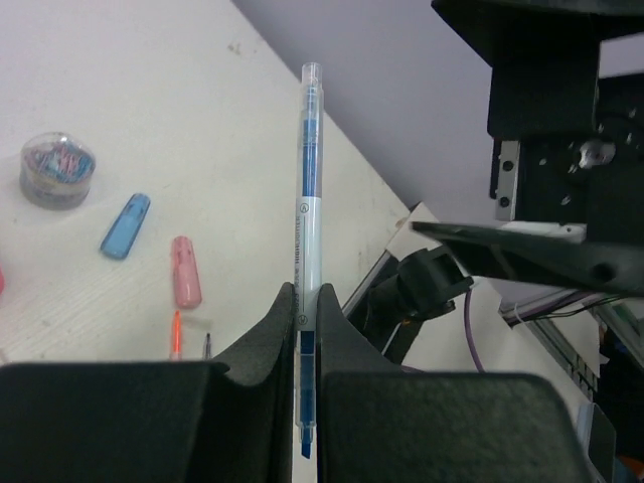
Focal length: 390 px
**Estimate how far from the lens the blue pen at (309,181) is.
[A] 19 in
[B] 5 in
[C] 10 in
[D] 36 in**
[B] 5 in

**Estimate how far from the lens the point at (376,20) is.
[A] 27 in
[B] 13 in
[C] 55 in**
[A] 27 in

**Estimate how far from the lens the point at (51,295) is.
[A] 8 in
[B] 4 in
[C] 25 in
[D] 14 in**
[D] 14 in

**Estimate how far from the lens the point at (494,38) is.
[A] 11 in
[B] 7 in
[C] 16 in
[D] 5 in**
[B] 7 in

